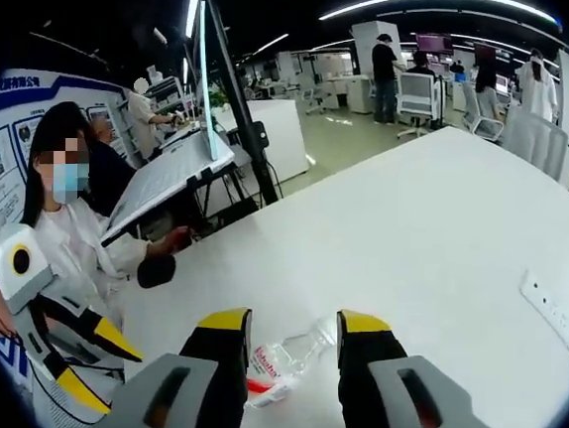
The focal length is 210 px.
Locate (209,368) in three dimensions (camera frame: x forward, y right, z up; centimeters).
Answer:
(5.1, -2.5, -4.9)

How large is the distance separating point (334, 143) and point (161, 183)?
2509mm

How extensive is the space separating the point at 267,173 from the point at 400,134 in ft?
8.50

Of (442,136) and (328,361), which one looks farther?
(442,136)

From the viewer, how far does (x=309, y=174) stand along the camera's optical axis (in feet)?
6.61

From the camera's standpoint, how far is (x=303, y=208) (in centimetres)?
39.9

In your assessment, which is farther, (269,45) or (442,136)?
(269,45)

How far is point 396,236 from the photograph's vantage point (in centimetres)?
28.9

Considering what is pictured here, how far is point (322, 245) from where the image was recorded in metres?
0.31

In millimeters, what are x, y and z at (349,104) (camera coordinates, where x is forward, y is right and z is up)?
(3519, 1235, 2120)

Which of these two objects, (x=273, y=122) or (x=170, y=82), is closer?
(x=273, y=122)

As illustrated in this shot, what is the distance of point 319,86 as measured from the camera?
3862 mm

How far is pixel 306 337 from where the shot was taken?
0.17 metres

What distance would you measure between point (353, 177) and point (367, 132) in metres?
2.62

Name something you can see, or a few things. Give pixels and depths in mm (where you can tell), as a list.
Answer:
- seated person (73, 226)
- bottle (284, 363): 147 mm
- bench (430, 226): 281 mm
- stand (176, 172): 314 mm

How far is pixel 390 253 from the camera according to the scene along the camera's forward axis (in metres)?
0.27

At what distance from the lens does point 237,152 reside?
350 mm

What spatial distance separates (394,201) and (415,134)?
265.9 cm
